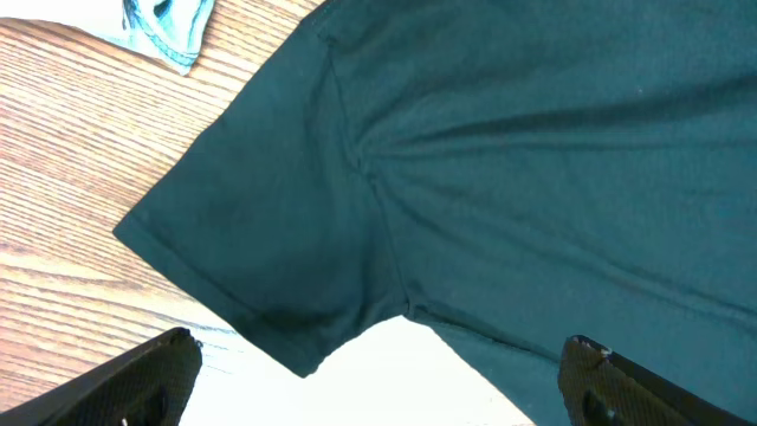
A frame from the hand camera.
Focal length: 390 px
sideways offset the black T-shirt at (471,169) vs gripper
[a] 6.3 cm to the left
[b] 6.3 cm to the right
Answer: [b]
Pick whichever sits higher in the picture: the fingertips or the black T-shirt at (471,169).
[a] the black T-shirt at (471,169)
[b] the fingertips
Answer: [a]
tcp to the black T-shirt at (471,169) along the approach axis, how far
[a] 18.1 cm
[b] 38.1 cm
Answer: [a]
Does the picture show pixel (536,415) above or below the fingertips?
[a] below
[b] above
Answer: [a]
